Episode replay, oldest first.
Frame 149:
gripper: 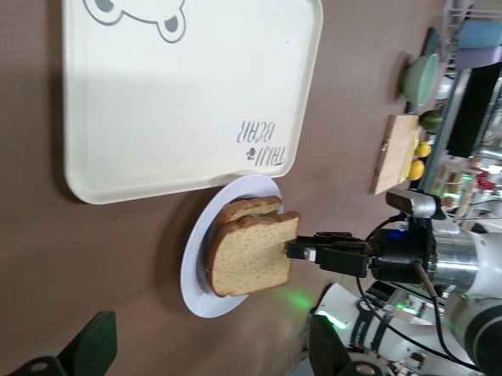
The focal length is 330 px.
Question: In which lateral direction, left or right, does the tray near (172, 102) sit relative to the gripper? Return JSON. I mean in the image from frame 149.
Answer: {"result": "left"}

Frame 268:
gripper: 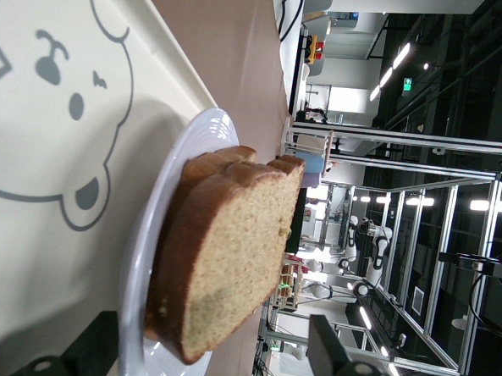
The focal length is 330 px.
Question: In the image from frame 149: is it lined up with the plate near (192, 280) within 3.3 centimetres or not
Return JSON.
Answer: {"result": false}

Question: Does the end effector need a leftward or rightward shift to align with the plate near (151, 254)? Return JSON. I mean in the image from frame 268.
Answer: {"result": "left"}

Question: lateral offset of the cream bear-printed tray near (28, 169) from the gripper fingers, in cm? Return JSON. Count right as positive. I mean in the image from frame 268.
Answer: {"right_cm": -6.2}

